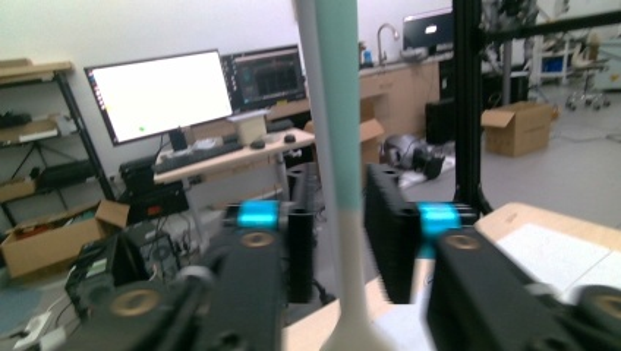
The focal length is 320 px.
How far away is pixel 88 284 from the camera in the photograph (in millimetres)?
1206

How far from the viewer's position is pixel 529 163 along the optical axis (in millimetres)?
2490

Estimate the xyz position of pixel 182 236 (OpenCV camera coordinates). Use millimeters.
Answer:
(-835, 394, 2063)

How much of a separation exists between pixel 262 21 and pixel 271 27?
3.48 inches

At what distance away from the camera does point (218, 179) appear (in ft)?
6.179

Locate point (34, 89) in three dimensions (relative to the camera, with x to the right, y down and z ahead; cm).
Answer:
(-204.1, -63.5, 233.0)

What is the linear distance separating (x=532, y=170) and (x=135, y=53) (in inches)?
123.64

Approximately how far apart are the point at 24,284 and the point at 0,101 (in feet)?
4.530

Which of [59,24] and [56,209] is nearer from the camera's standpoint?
[59,24]

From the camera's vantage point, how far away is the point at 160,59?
1.500 meters

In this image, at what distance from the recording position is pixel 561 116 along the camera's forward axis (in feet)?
11.516

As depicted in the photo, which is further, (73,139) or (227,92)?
(73,139)

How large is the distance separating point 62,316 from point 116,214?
845 mm

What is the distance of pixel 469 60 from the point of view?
4.509 feet

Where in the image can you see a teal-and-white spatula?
(337, 139)

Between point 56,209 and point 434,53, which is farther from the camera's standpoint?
point 434,53

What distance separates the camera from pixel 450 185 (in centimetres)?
228.8

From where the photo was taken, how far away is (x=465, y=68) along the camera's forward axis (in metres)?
1.384
